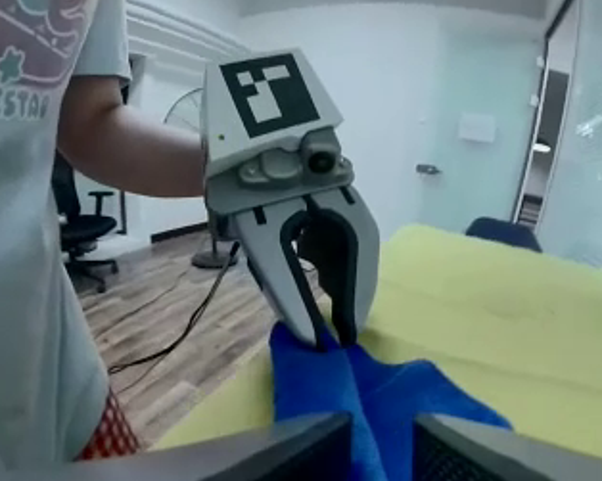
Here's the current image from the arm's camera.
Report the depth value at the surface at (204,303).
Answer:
182.6 cm.
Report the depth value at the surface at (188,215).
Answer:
331.1 cm.
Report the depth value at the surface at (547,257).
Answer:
54.0 cm.
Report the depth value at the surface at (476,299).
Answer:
30.6 cm.
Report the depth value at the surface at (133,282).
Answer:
215.2 cm.
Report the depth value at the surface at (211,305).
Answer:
188.6 cm.
